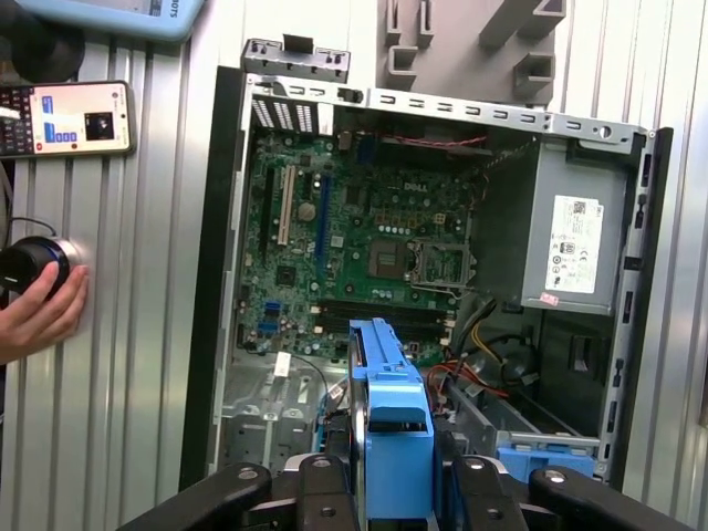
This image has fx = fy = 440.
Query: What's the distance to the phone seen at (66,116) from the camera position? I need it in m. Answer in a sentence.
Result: Looking through the camera, the phone seen at (66,116) is about 0.471m away.
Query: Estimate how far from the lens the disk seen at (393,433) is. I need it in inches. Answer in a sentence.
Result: Along the camera's viewing axis, the disk seen at (393,433) is 5.3in out.
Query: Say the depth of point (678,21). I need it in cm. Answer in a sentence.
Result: The camera sees point (678,21) at a depth of 51.3cm.
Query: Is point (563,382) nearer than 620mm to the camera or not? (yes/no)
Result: Yes
